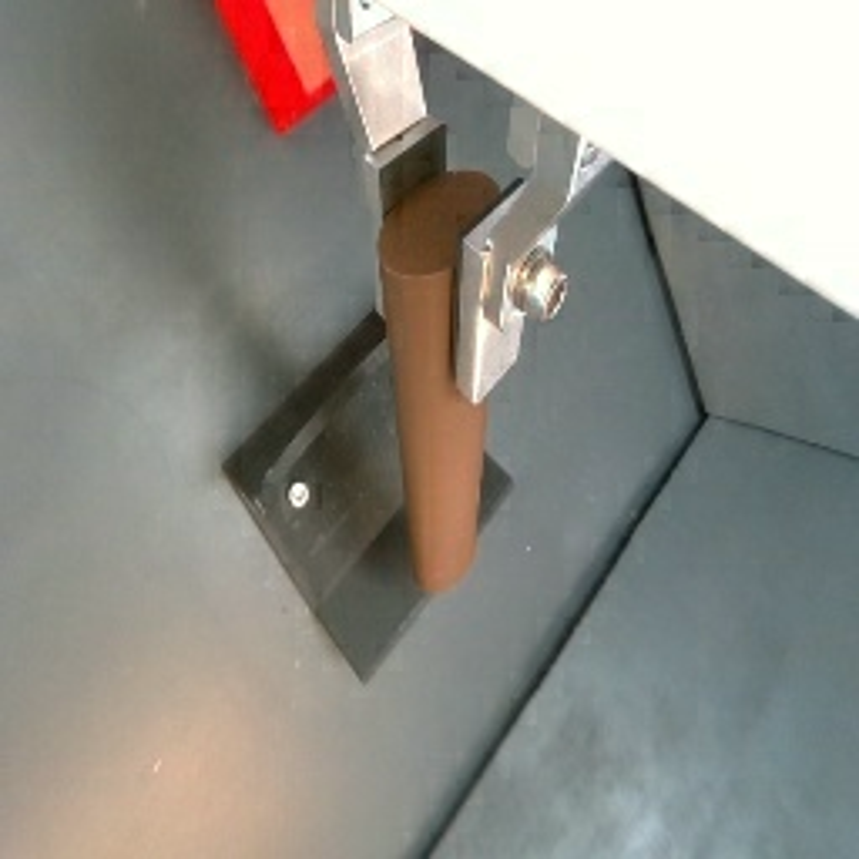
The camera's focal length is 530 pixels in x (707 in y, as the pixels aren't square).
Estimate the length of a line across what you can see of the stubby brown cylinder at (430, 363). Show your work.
True size ~ 14.0 cm
Edge pixels: (419, 584), (441, 179)
Apparent size = sqrt((441 - 419)**2 + (584 - 179)**2) = 406 px
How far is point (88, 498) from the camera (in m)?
0.234
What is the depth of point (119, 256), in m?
0.234
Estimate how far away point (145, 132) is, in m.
0.237
